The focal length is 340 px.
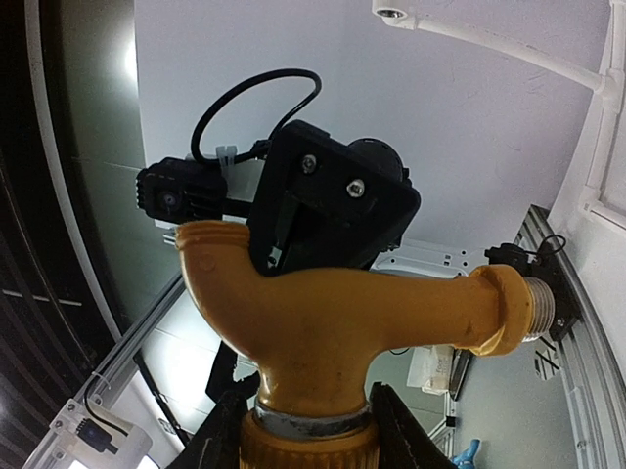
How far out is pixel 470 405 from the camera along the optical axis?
0.673 metres

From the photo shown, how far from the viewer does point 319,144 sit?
0.458 ft

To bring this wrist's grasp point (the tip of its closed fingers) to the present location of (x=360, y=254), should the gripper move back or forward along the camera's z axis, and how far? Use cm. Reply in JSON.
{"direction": "forward", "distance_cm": 4.3}

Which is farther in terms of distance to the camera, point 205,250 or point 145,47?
point 145,47

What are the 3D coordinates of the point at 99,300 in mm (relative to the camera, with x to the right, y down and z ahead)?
(-1383, 438, 1941)

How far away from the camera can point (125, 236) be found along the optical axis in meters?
1.576

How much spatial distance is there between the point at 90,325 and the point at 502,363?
2573 millimetres

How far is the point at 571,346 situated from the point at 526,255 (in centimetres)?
16.9

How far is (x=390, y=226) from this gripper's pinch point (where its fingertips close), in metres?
0.075

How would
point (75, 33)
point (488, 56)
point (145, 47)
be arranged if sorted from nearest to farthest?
point (488, 56), point (145, 47), point (75, 33)

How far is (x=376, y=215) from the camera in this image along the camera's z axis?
135 mm

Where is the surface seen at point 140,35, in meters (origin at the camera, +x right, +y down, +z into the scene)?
(-0.388, -0.468, 0.629)

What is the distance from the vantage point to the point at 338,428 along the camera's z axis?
0.071 meters

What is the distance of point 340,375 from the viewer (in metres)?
0.074

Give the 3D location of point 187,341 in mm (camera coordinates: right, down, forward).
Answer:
(-725, 651, 1907)

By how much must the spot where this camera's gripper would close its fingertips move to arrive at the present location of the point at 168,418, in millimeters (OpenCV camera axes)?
(-1394, 1813, 2788)

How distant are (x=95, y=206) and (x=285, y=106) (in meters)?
1.381

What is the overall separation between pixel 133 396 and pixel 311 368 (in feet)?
10.544

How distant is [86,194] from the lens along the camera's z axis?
4.920ft

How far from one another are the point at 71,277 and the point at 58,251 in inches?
8.87

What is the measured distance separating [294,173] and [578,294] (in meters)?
0.512

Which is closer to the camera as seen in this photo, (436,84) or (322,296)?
(322,296)

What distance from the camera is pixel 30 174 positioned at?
142.6 cm

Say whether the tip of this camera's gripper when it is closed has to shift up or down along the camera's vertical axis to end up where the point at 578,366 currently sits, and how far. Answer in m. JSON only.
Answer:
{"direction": "down", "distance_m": 0.136}

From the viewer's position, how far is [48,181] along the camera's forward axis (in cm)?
150.0

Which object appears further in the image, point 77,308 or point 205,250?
point 77,308

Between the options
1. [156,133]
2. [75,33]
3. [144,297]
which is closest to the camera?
[156,133]
